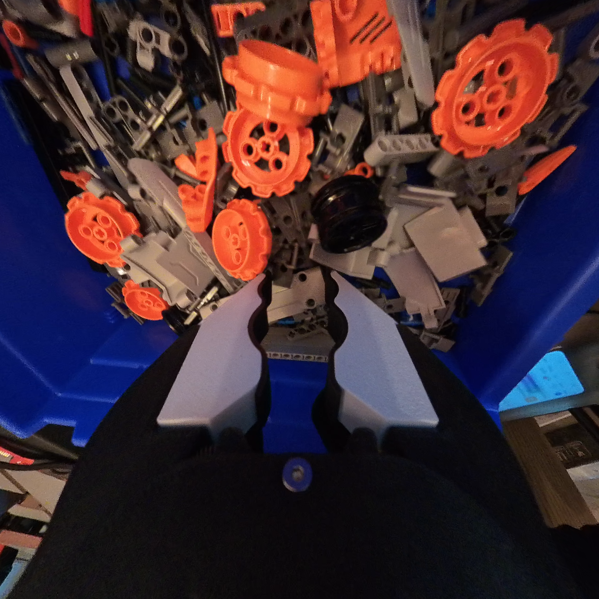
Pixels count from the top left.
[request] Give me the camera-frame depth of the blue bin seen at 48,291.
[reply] about 0.151m
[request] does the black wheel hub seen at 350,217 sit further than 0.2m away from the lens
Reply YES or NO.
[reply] NO
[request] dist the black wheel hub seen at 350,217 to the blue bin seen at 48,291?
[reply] about 0.180m
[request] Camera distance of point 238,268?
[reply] about 0.128m
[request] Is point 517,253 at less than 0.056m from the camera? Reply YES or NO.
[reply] NO
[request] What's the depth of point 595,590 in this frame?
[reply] about 0.188m
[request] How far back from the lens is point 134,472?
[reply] about 0.053m
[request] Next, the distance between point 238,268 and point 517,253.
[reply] about 0.149m
